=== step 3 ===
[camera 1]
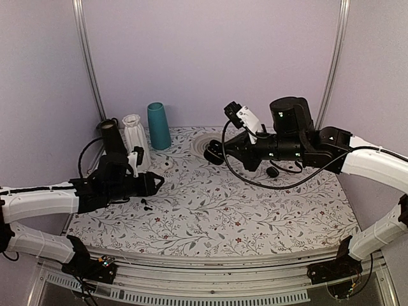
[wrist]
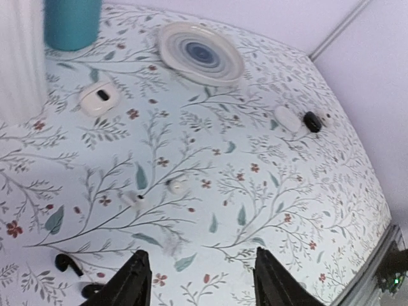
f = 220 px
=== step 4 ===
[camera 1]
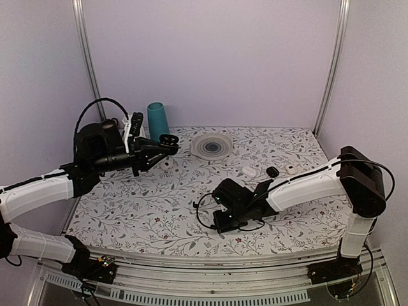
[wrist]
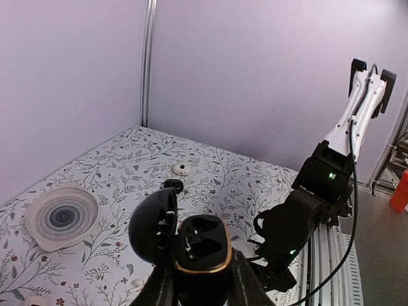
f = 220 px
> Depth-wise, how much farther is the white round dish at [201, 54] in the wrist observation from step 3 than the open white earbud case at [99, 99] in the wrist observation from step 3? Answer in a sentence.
The white round dish at [201, 54] in the wrist observation from step 3 is 158 mm farther back.
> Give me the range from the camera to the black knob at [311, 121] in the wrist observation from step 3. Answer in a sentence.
The camera is 452 mm from the black knob at [311, 121] in the wrist observation from step 3.
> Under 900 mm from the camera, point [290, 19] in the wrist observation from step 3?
yes
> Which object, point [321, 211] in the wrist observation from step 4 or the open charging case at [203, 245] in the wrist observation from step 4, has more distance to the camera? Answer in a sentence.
The more distant is point [321, 211] in the wrist observation from step 4.
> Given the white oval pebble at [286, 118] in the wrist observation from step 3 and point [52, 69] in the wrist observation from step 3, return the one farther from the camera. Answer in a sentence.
The white oval pebble at [286, 118] in the wrist observation from step 3 lies farther out.
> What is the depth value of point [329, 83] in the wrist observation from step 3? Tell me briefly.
Roughly 735 mm.
